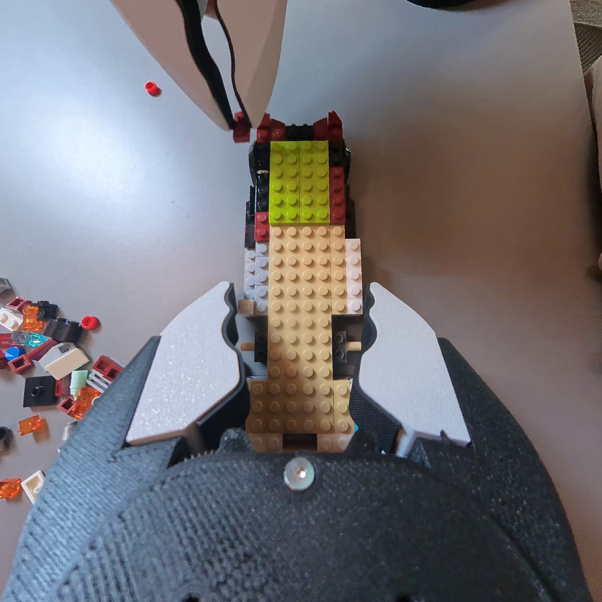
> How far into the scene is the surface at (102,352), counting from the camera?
Around 147 mm.
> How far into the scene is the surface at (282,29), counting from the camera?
Around 95 mm.
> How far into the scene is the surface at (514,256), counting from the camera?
Around 150 mm.
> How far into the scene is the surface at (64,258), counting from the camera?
Around 156 mm.
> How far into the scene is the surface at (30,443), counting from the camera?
Around 139 mm.
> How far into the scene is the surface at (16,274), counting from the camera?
Around 155 mm.
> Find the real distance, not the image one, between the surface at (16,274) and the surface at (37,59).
Around 160 mm.
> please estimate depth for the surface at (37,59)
Around 181 mm.
